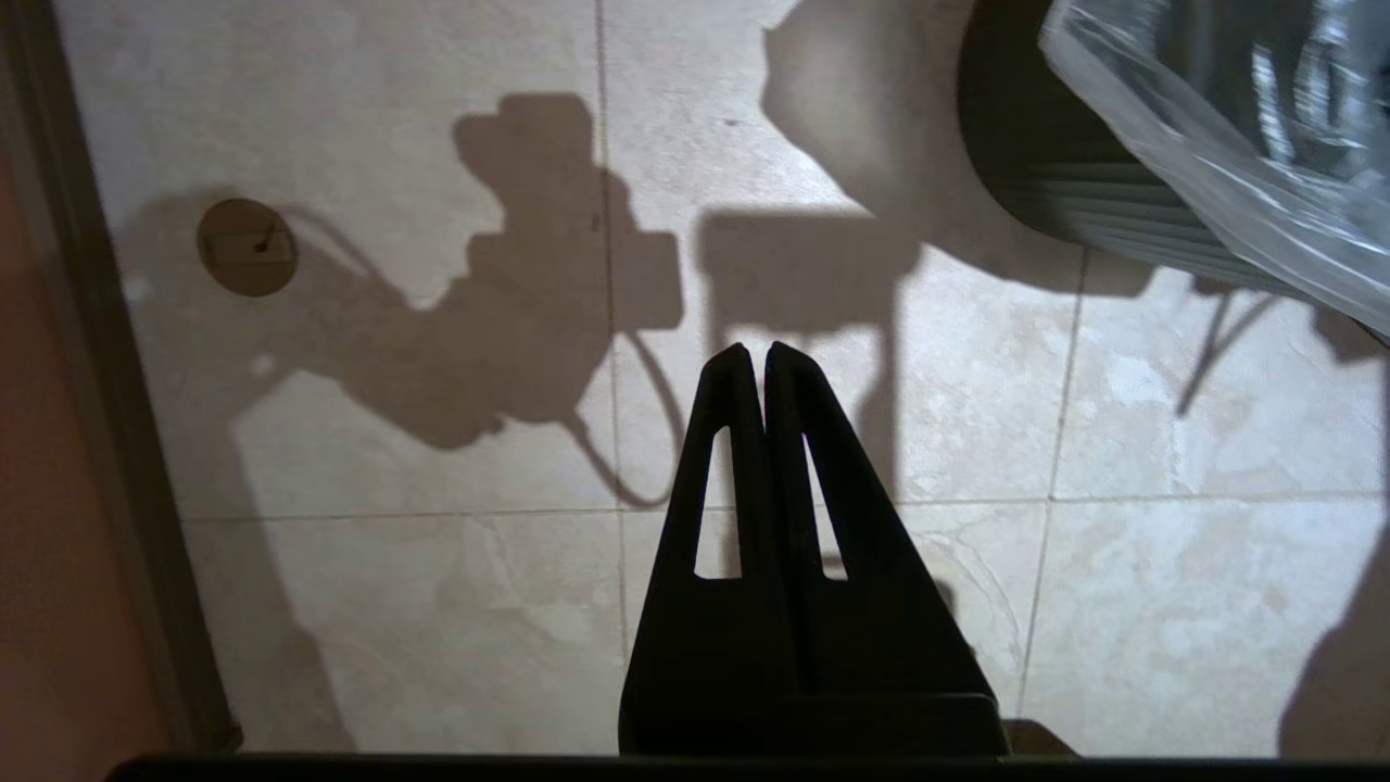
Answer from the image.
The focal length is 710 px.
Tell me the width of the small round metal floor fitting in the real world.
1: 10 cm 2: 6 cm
2
